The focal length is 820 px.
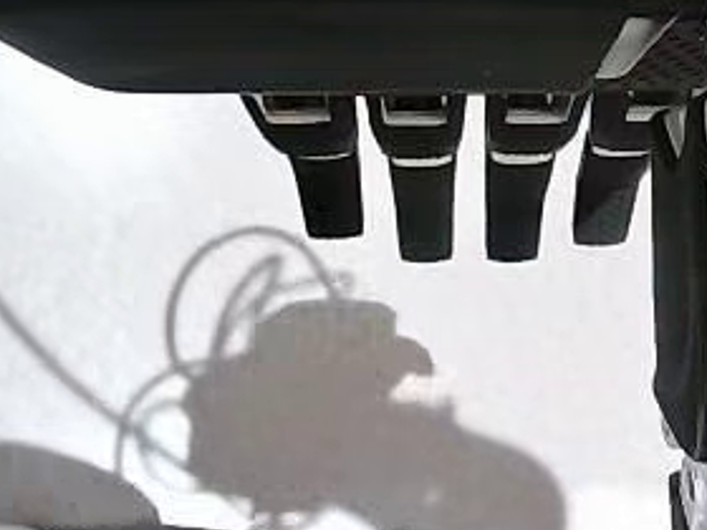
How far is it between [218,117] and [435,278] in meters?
0.173

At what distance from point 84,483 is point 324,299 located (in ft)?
0.563

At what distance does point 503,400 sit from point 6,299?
0.990 ft

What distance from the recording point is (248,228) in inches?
21.01

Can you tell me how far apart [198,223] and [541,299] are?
0.740 ft

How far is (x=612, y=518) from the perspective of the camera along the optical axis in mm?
510

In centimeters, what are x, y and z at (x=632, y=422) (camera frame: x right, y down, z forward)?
(18.7, 10.6, 52.7)

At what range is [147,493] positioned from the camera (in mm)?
488

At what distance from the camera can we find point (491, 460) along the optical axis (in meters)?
0.512

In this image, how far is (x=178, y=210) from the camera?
533 mm

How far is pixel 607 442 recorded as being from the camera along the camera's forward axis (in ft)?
1.711

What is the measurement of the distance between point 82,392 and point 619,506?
33.8 centimetres

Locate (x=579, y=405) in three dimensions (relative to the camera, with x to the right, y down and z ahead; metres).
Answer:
(0.150, 0.093, 0.526)

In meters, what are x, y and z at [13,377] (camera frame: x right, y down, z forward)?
(-0.189, 0.065, 0.499)

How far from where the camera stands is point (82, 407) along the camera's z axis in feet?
1.632

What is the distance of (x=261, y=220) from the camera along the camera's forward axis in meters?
0.536

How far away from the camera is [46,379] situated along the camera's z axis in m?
0.500

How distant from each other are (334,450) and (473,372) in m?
0.101
